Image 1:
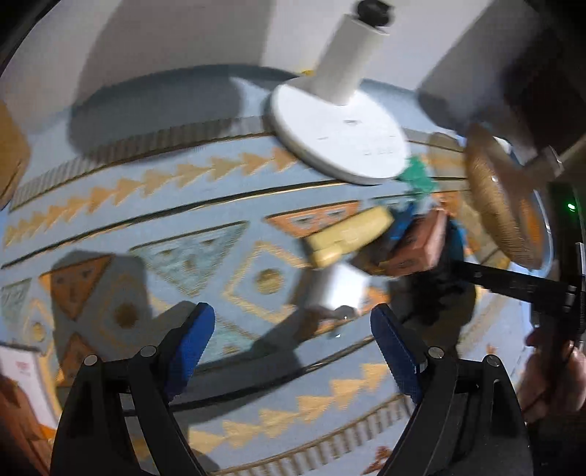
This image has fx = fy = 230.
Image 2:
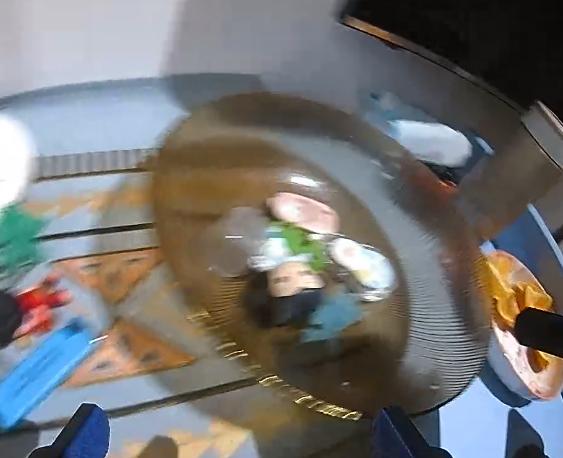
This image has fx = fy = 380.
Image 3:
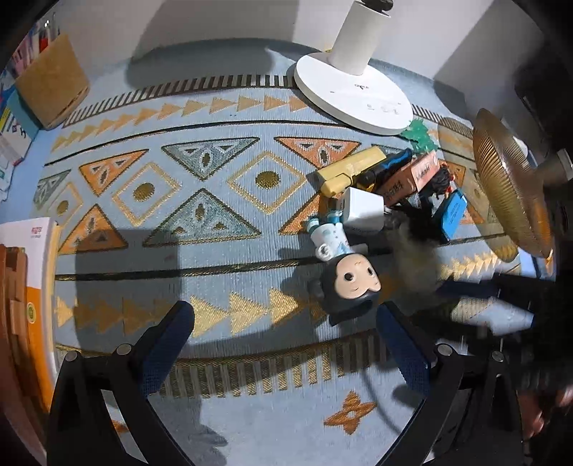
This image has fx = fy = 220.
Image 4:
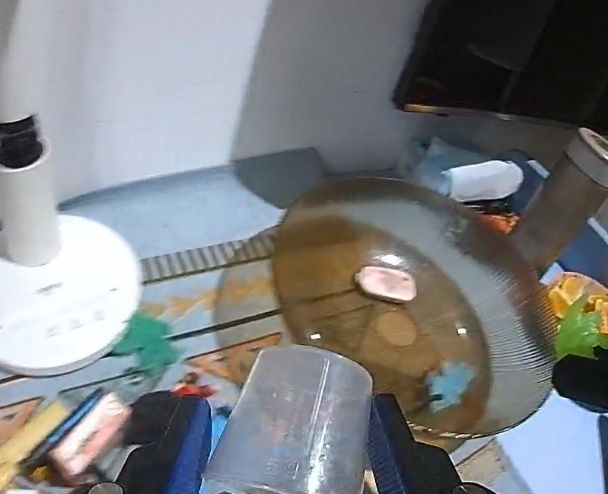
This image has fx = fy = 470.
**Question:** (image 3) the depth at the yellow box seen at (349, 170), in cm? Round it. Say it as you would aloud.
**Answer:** seventeen centimetres

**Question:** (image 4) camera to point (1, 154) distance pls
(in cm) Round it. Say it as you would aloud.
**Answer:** twenty-seven centimetres

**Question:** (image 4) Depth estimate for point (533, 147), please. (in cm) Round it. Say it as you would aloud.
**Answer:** seventy-five centimetres

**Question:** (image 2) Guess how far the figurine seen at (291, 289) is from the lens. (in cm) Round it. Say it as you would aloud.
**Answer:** twenty-four centimetres

